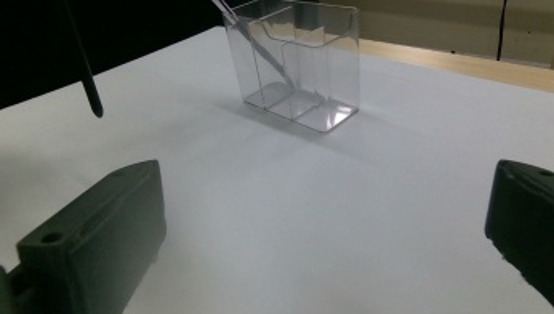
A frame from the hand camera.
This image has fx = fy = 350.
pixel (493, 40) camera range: 1280mm
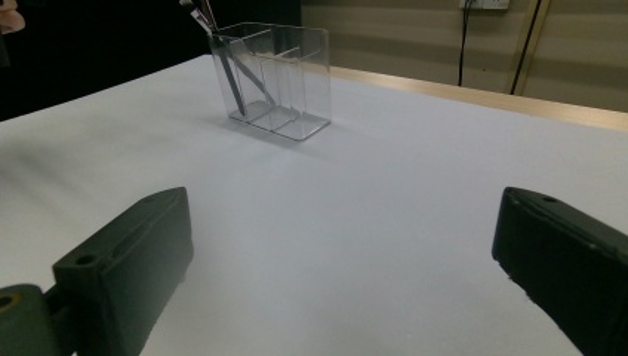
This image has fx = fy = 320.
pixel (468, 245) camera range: 214mm
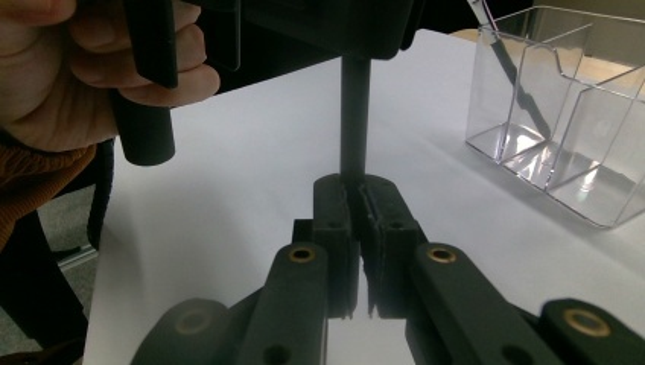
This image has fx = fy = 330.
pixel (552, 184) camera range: 227mm
